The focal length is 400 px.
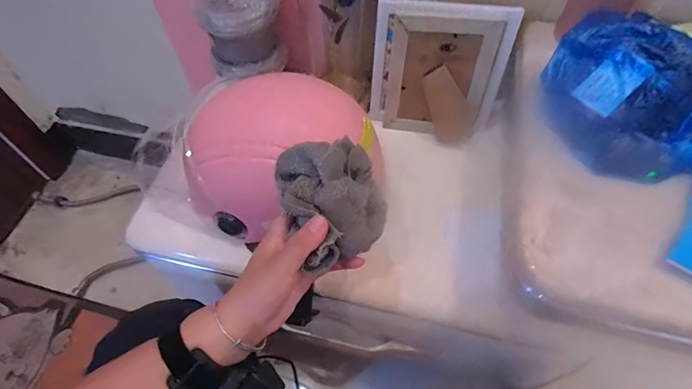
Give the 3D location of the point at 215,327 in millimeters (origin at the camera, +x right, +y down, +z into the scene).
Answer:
(-103, 106, 308)

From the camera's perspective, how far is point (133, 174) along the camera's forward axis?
3.258 ft

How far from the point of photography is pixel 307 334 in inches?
21.32

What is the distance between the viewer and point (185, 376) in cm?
29.6

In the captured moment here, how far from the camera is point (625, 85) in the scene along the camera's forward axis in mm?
376

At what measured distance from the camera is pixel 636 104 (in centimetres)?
38.1

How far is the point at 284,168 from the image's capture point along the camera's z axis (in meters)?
0.35

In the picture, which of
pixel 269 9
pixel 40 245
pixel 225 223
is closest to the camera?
pixel 225 223

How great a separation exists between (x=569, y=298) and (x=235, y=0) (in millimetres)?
499

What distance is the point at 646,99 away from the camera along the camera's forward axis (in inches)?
14.85

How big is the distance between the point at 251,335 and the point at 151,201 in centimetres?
28.0

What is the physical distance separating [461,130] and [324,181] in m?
0.32

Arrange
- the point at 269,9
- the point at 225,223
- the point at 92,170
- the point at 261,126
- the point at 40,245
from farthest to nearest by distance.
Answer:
the point at 92,170, the point at 40,245, the point at 269,9, the point at 225,223, the point at 261,126

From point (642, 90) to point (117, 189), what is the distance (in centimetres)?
102.3

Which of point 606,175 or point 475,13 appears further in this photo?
point 475,13

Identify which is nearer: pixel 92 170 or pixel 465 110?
pixel 465 110

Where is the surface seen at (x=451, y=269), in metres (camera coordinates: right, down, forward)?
(0.124, 0.089, 0.474)

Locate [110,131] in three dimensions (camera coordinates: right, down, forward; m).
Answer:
(-0.562, -0.150, 0.926)

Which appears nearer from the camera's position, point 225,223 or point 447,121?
point 225,223

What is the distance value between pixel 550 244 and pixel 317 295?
26.2 cm

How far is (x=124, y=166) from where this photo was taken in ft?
3.29

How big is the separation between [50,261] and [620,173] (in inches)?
39.67

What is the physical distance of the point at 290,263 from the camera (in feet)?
0.97
